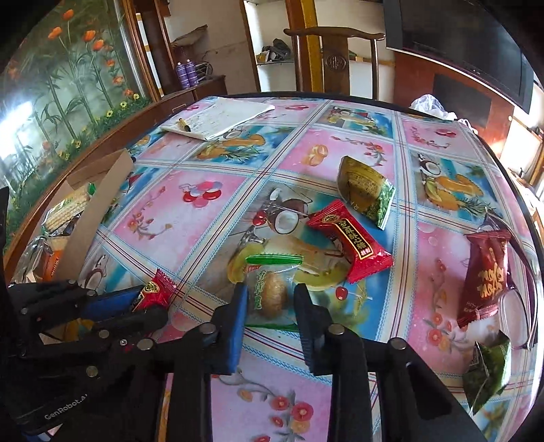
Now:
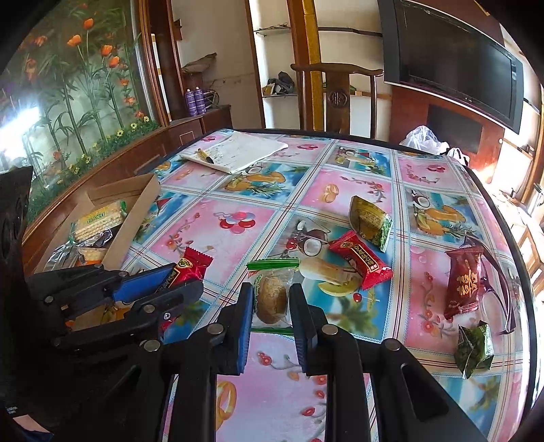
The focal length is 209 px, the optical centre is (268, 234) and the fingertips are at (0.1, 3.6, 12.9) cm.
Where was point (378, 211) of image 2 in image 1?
[374, 175]
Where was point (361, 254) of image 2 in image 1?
[349, 234]
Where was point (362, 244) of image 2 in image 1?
[352, 219]
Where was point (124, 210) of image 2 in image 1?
[92, 193]
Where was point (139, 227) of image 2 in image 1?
[108, 208]
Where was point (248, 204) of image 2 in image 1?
[217, 172]
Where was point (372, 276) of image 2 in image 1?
[363, 264]
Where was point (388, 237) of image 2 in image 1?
[389, 209]
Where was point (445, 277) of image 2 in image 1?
[461, 267]
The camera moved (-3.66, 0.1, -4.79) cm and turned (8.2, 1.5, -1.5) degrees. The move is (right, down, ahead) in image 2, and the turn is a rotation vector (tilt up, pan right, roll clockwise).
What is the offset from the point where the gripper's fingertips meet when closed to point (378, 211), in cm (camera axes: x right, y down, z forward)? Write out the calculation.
In image 1: (374, 175)
Lens distortion: too large to triangulate
Estimated depth ≈ 21.2 cm
Right of the camera ≈ 12.4 cm
Down from the camera ≈ -2.6 cm
Offset = (right, down, depth) − fingertips = (12.4, -2.6, 21.2) − (0.1, 3.6, 12.9) = (12.3, -6.2, 8.3) cm
Would closing now pinch that exact spot? no
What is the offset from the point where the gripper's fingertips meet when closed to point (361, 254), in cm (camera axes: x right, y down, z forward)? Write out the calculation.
In image 1: (349, 234)
Lens distortion: too large to triangulate
Estimated depth ≈ 18.1 cm
Right of the camera ≈ 8.7 cm
Down from the camera ≈ 1.9 cm
Offset = (right, down, depth) − fingertips = (8.7, 1.9, 18.1) − (0.1, 3.6, 12.9) = (8.6, -1.7, 5.2) cm
Would closing now pinch that exact spot? no
